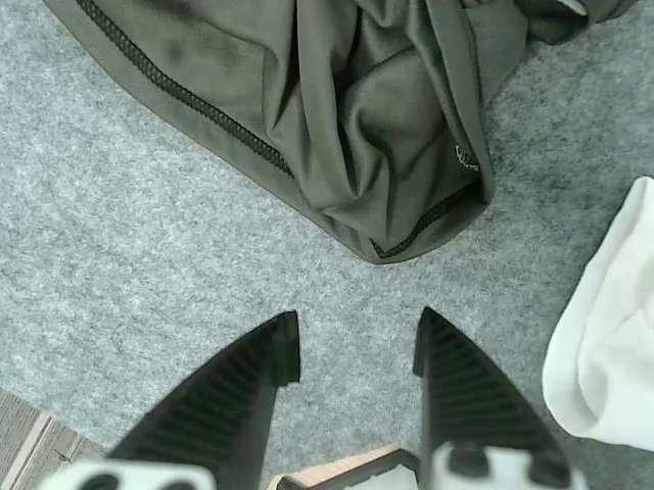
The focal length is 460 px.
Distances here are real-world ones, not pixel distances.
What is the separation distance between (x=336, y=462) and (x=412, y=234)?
0.13 meters

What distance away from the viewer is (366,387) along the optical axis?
0.24 metres

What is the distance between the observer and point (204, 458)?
8.0cm

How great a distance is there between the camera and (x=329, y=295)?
228 millimetres

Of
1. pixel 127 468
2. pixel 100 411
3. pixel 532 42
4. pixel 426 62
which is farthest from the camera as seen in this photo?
pixel 100 411

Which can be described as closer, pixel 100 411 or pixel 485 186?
pixel 485 186

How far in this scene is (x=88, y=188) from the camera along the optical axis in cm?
22.1

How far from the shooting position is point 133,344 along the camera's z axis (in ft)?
0.78

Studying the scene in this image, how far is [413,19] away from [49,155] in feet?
0.57

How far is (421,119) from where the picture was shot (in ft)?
0.59

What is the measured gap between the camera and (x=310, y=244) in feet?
0.73

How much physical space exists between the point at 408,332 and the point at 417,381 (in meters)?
0.03

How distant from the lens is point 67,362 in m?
0.24

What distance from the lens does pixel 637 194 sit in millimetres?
211

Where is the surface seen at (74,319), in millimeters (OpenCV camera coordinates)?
(-128, 37, 236)

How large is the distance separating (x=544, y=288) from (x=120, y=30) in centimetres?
21.8

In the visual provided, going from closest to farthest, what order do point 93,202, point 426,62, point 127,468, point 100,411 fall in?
point 127,468
point 426,62
point 93,202
point 100,411

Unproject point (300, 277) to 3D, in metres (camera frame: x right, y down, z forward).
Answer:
(-0.012, 0.015, 0.227)

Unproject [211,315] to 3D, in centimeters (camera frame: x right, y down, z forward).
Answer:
(-5.8, 3.5, 23.4)

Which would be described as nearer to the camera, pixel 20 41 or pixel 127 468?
pixel 127 468

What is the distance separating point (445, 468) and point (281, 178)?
0.510ft

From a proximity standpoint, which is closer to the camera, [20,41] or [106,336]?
[20,41]

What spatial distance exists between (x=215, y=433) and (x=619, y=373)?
0.716 ft
